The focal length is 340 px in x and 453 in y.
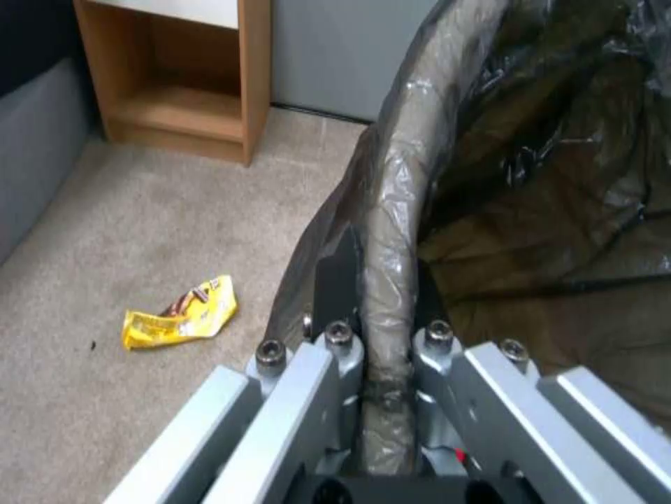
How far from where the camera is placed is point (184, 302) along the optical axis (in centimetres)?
60.6

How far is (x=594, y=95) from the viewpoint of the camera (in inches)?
6.80

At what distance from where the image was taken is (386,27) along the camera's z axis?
3.325 ft

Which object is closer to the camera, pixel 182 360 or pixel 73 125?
pixel 182 360

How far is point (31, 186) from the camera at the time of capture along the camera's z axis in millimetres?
676

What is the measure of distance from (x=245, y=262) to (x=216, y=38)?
0.62 meters

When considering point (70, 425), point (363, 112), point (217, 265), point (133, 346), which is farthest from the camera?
point (363, 112)

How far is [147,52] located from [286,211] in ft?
1.99

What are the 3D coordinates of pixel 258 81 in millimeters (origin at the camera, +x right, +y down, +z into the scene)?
(-206, -353, 925)

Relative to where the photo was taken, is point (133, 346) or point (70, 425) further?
point (133, 346)

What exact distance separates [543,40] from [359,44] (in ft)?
3.19

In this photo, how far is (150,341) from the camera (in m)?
0.56

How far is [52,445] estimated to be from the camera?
1.530ft

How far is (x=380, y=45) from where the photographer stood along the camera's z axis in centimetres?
103.7

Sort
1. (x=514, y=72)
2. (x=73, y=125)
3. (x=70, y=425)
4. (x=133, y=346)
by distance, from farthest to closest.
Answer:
(x=73, y=125), (x=133, y=346), (x=70, y=425), (x=514, y=72)

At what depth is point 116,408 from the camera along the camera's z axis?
1.664ft

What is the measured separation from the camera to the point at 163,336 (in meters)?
0.56

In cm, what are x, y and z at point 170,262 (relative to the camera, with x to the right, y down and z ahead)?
(-33.2, 1.3, 68.7)

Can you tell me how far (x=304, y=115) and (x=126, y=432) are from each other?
0.86m

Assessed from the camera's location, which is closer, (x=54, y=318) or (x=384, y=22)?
(x=54, y=318)

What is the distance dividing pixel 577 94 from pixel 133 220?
80.5 cm

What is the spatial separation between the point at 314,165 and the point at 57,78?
1.995 ft

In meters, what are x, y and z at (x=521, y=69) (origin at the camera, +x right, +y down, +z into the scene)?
(0.094, -0.069, 0.168)
